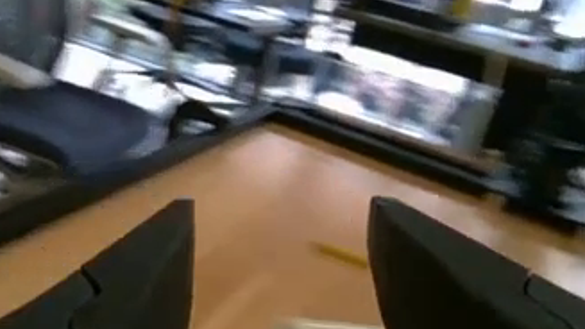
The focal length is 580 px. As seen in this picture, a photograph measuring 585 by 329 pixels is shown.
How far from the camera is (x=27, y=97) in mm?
1591

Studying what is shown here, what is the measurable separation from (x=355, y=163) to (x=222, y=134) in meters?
0.18

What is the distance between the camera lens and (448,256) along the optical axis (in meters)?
0.08

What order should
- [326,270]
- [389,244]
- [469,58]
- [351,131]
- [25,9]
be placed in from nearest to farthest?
1. [389,244]
2. [326,270]
3. [351,131]
4. [469,58]
5. [25,9]

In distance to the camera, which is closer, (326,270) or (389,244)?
(389,244)

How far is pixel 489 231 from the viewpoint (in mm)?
687

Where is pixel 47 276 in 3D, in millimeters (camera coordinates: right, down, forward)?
(-169, 77, 385)

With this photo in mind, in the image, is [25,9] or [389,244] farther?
[25,9]

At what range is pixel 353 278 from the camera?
0.50 metres

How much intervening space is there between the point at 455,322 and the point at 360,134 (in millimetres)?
787

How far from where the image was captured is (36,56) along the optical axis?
5.604 feet

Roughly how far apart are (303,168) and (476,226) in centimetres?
20.4

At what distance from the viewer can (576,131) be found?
28.12 inches

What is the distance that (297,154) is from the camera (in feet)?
2.49

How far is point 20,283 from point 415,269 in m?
0.35

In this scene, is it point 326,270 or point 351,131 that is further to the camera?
point 351,131

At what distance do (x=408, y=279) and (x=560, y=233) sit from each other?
0.72 m

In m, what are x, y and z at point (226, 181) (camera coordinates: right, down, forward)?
(-0.072, 0.018, 0.618)

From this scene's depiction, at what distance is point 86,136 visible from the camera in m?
1.45

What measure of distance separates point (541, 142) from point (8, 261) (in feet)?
2.05

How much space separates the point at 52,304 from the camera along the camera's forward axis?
64 millimetres

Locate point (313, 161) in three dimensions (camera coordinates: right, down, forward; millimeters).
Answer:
(24, -4, 746)

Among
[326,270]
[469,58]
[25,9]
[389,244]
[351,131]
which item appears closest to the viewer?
[389,244]
